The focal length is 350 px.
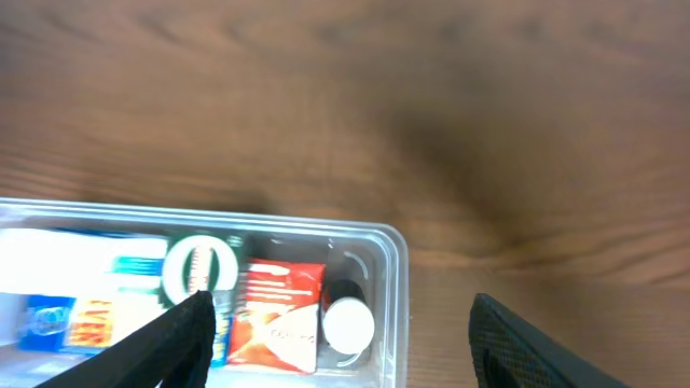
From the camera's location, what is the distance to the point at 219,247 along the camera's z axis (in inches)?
10.98

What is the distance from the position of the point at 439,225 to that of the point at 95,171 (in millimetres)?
351

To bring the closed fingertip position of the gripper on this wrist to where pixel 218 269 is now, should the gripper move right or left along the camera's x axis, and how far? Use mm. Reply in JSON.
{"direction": "left", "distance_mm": 97}

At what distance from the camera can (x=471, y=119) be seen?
1.211 feet

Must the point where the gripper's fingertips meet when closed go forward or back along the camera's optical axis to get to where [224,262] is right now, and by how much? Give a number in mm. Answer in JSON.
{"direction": "forward", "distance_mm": 181}

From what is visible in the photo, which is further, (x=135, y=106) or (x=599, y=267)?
(x=135, y=106)

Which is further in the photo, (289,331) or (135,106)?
(135,106)

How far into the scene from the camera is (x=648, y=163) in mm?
359

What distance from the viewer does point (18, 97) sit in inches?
14.58

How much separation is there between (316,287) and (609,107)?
36.3 centimetres

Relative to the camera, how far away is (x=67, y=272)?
27.4 centimetres

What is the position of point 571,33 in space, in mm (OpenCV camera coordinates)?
(261, -180, 393)

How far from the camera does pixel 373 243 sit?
1.112ft

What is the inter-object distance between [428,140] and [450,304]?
0.163 meters

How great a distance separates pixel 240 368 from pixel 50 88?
1.168ft

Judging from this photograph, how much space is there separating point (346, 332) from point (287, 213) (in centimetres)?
15.8

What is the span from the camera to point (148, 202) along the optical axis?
0.346 metres

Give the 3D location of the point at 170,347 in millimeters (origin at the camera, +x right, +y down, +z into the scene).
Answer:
(-36, 33, 73)

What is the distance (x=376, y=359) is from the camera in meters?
0.315

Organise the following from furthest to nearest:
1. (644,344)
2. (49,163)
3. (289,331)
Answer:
(49,163), (644,344), (289,331)

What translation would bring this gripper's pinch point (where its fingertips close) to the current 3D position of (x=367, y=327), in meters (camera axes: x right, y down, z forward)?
(0.016, 0.047, 0.118)

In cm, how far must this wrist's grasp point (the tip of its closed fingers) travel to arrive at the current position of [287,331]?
20.9

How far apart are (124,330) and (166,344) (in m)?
0.261

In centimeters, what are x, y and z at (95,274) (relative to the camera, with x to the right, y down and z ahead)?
(-19.4, 6.4, 27.2)

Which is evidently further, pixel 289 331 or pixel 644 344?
pixel 644 344

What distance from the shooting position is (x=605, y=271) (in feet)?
1.097

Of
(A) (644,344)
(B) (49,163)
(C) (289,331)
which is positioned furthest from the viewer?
(B) (49,163)
